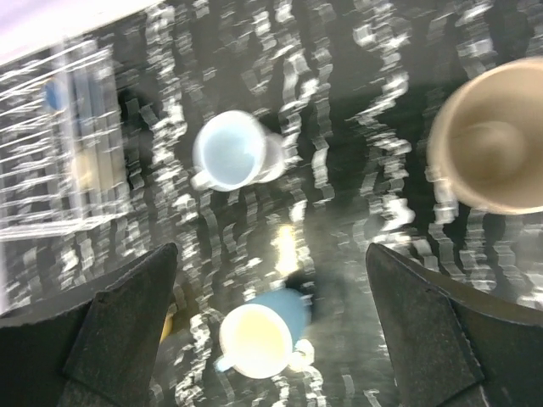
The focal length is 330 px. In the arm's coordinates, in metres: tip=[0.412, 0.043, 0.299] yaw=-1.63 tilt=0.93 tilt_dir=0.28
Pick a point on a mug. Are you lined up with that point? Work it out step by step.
Mug: pixel (259, 335)
Where the gripper would land if it went straight down: (367, 220)
Error right in the picture: about -0.103 m
Error up in the picture: about -0.125 m
Picture right, in the arm's axes = (cos(yaw), sin(yaw)) = (cos(-1.63), sin(-1.63)) = (-0.059, -0.998)
Picture up, in the arm's axes = (-sin(yaw), cos(yaw)) = (0.998, -0.059)
Move = error right * picture right + error up * picture up = -0.103 * (-0.059, -0.998) + (-0.125) * (0.998, -0.059) = (-0.119, 0.110) m
Goal = tip + move = (0.412, 0.043) + (-0.119, 0.110) = (0.293, 0.153) m
Distance to move = sqrt((-0.119)^2 + 0.110^2) = 0.162 m
Lined up (within 0.02 m)? 0.162 >= 0.02, so no
